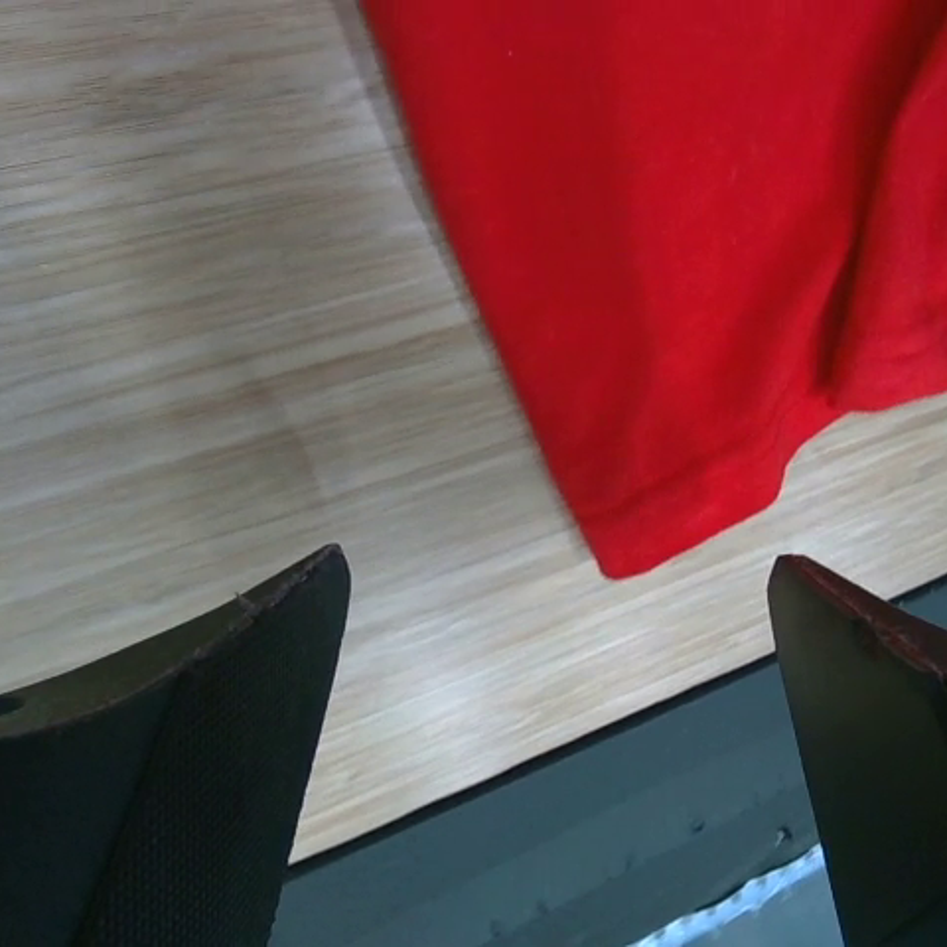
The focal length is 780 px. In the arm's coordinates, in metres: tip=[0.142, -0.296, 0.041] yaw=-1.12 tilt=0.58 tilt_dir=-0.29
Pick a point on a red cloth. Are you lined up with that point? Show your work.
Red cloth: pixel (744, 221)
Going straight down, the gripper lands at: (508, 502)
Offset right in the picture ≈ 0.054 m
Offset up in the picture ≈ 0.058 m
Picture right, in the arm's axes = (cos(yaw), sin(yaw)) = (cos(-1.12), sin(-1.12)) = (0.436, -0.900)
Picture up, in the arm's axes = (-sin(yaw), cos(yaw)) = (0.900, 0.436)
Move = offset right * picture right + offset up * picture up = 0.054 * (0.436, -0.900) + 0.058 * (0.900, 0.436) = (0.076, -0.023) m
Goal = tip + move = (0.142, -0.296) + (0.076, -0.023) = (0.218, -0.319) m
Length of the move = sqrt(0.076^2 + (-0.023)^2) = 0.079 m
Lined up (within 0.02 m)? 0.079 >= 0.02, so no
